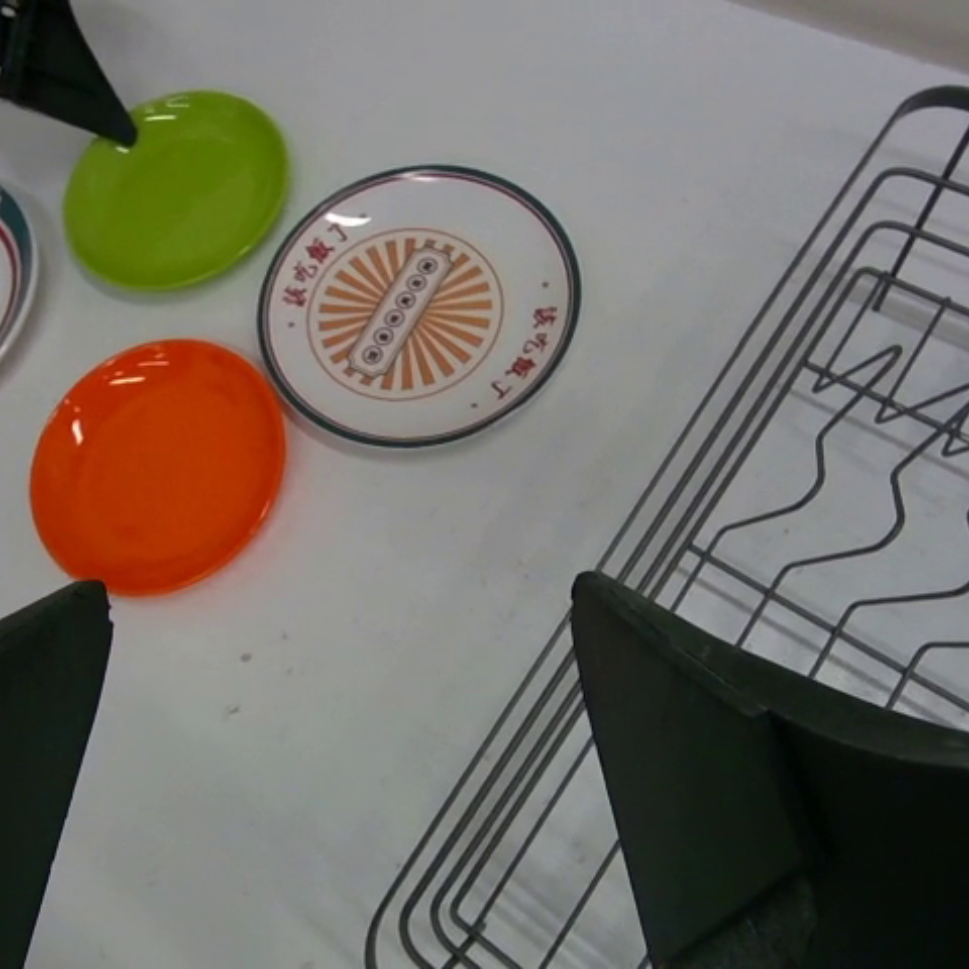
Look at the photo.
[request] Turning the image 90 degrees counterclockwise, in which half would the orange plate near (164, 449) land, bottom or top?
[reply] Bottom
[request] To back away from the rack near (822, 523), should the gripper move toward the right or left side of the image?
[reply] Left
